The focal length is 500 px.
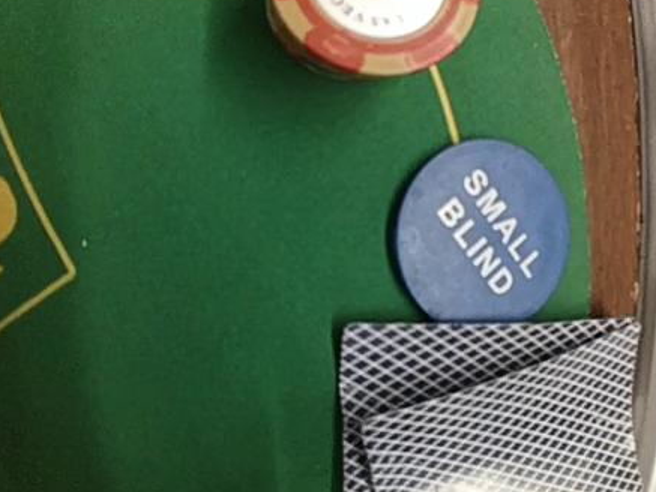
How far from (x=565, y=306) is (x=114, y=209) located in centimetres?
11.8

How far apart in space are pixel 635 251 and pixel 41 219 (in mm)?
161

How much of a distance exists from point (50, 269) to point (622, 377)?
15.3 cm

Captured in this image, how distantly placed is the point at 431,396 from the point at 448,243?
3.8 centimetres

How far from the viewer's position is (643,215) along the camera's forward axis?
14.5cm

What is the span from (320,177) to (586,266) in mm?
77

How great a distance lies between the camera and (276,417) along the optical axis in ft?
0.39

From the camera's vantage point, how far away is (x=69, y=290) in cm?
10.8

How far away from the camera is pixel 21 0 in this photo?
0.326 ft

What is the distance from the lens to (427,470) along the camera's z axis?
0.367ft

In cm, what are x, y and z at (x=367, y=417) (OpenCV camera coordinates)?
(0.9, 4.0, 11.2)

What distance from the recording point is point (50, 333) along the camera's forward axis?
10.8 centimetres

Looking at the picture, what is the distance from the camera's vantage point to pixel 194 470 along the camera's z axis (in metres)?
0.12

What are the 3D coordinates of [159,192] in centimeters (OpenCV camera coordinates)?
(-3.8, -1.2, 10.9)

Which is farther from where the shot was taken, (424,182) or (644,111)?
(644,111)

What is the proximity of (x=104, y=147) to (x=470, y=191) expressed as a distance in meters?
0.09

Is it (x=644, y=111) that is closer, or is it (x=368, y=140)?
(x=368, y=140)

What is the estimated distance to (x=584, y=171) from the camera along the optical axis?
12.7cm

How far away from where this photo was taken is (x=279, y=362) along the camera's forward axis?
0.12 meters

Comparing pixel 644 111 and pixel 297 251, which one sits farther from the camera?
pixel 644 111

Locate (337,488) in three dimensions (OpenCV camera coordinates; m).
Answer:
(0.001, 0.063, 0.122)
